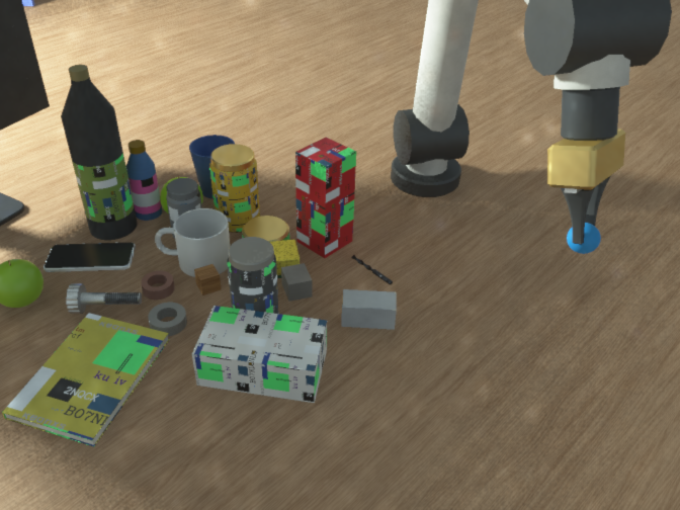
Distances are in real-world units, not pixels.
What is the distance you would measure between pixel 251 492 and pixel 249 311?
0.863 feet

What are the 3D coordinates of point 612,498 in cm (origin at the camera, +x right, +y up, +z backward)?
(32.8, -29.4, -83.0)

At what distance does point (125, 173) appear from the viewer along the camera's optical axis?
1.173m

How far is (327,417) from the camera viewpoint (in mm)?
910

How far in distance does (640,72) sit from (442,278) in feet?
3.566

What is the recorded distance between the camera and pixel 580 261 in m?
1.195

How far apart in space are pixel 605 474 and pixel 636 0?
560 millimetres

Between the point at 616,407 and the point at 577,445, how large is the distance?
0.097m

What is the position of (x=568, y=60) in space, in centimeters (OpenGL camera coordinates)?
(25.1, 21.5, -75.5)

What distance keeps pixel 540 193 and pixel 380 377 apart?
0.603 metres

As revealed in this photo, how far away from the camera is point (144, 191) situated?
4.012ft

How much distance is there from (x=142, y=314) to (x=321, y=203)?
342 mm

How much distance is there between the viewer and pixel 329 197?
3.644ft

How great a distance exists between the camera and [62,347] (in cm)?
97.7

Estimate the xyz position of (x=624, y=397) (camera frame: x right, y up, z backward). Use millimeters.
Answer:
(395, -197, -956)

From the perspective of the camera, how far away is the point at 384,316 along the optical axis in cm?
103.0

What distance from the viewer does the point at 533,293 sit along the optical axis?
112.3 cm

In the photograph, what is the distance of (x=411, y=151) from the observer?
1281 millimetres
